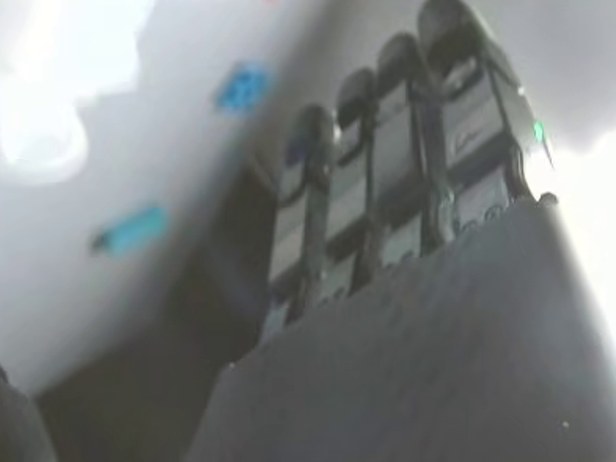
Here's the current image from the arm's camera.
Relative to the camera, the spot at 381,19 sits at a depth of 49.0 centimeters.
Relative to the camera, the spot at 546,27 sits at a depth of 44.1 centimeters.
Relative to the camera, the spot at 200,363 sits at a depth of 80.9 centimeters.
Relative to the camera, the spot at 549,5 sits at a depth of 43.3 centimeters.
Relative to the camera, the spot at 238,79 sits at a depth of 44.6 centimeters.
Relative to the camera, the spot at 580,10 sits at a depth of 42.5 centimeters.
